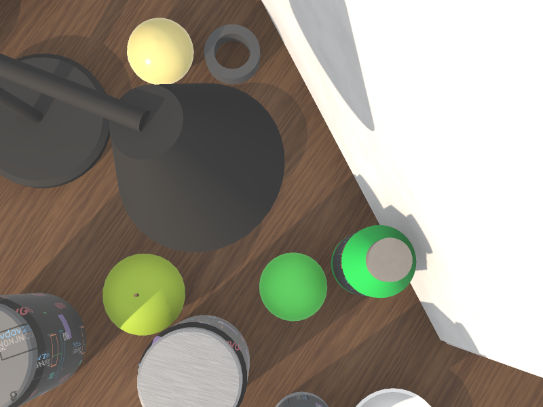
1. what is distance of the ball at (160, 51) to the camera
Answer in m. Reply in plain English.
From the viewpoint of this photo, the ball at (160, 51) is 0.574m away.
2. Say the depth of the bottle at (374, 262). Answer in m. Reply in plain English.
The camera is separated from the bottle at (374, 262) by 0.474m.
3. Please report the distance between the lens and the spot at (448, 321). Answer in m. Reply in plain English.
Along the camera's viewing axis, the spot at (448, 321) is 0.542m out.
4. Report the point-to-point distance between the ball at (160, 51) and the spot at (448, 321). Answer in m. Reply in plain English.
A straight line from the ball at (160, 51) to the spot at (448, 321) would be 0.317m long.
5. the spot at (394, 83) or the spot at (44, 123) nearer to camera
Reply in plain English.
Between the spot at (394, 83) and the spot at (44, 123), the one that comes first in depth is the spot at (394, 83).
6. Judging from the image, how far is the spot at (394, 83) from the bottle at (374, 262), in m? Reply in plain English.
The Euclidean distance from the spot at (394, 83) to the bottle at (374, 262) measures 0.138m.
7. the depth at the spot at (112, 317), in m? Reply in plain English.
The camera sees the spot at (112, 317) at a depth of 0.558m.
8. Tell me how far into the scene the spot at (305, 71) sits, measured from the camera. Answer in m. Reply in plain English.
From the lens, the spot at (305, 71) is about 0.602m away.
